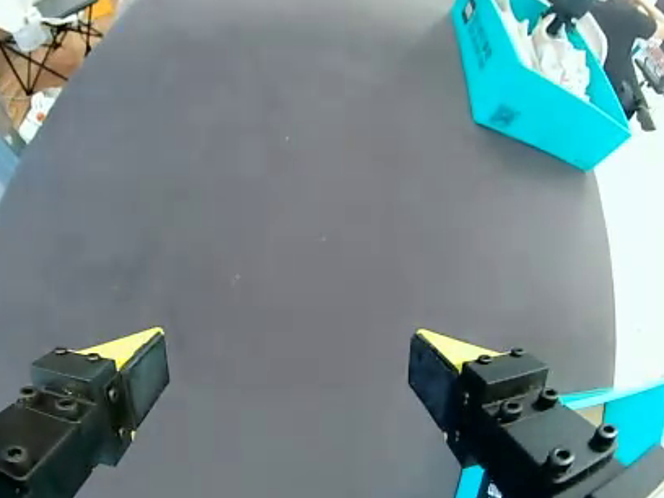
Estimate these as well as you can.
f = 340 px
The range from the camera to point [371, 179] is 41.5 cm.
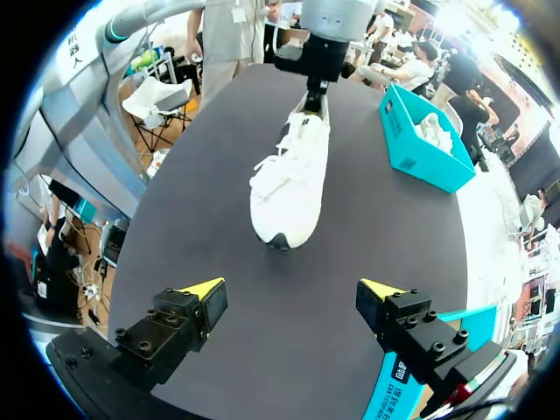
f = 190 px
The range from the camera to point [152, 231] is 32.9 cm.
